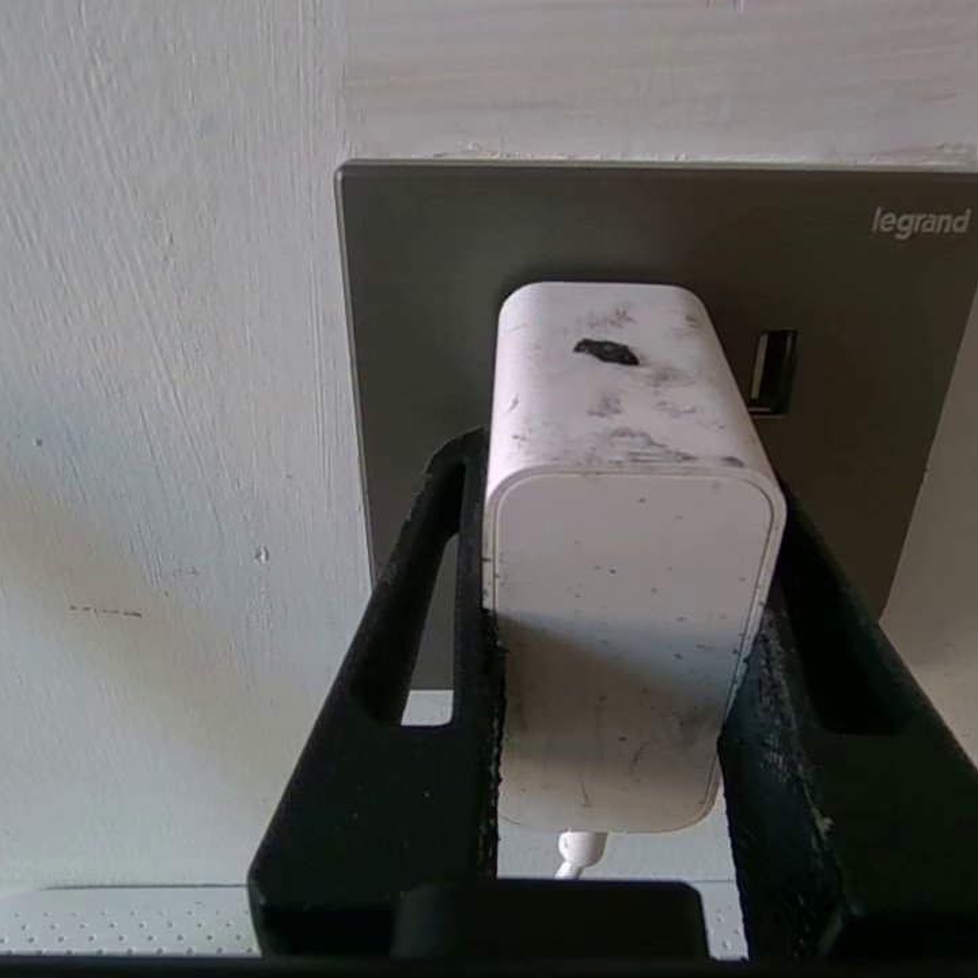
Which way the dark grey wall socket moves to reach the white adapter, left or right in the image: left.
The way the white adapter must go, vertically in the frame, to land at the dark grey wall socket is up.
